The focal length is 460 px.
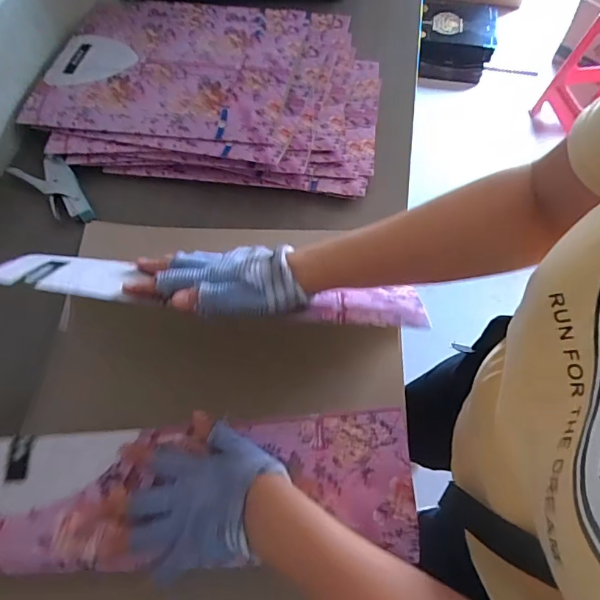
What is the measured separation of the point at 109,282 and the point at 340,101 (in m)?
0.494

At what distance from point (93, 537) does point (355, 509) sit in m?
0.227

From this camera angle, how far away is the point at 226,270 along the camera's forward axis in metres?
0.393

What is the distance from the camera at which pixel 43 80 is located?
0.715 metres

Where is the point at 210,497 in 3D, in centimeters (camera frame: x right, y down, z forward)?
(-7.4, 16.3, 38.7)

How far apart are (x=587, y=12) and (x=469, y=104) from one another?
0.486m

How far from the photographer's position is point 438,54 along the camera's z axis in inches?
69.20

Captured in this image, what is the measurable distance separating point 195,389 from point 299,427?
1.078 ft

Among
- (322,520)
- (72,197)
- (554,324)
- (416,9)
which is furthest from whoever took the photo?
(416,9)

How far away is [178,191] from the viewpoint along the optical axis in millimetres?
652

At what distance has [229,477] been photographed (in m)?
0.385

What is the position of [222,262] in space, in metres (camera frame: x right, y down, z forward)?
(-0.069, -0.033, 0.409)

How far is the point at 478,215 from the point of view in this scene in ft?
1.274

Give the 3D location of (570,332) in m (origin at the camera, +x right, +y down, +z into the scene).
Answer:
(0.132, 0.016, 0.220)

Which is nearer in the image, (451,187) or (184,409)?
(184,409)

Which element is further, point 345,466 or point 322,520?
point 345,466

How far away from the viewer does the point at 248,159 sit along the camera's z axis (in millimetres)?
620

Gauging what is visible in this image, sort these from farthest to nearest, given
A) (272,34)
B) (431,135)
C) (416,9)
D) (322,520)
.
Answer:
(431,135)
(416,9)
(272,34)
(322,520)

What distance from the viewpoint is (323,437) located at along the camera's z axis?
1.407ft

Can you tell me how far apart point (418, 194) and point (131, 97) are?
1627 mm

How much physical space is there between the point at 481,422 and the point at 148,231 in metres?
0.466

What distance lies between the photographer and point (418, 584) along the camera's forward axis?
0.308 m

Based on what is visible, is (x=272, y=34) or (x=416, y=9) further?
(x=416, y=9)
